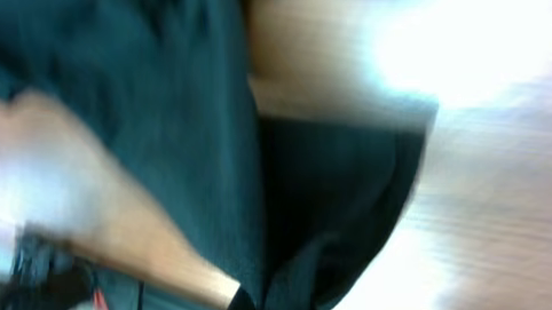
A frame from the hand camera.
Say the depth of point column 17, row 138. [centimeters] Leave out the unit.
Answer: 56.8
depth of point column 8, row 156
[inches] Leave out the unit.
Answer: 22.9
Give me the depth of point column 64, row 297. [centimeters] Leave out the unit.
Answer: 45.5
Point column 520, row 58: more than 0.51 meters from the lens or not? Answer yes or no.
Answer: no
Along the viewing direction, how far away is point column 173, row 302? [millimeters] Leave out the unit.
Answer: 476
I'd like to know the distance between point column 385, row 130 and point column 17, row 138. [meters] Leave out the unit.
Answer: 0.547
